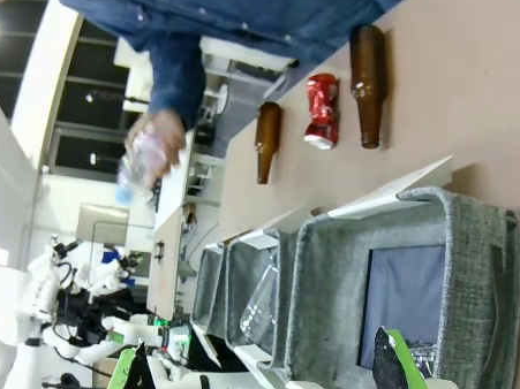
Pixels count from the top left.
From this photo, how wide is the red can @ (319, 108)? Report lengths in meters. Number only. 0.050
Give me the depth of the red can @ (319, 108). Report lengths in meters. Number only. 0.688
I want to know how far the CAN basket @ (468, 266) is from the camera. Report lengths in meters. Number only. 0.297
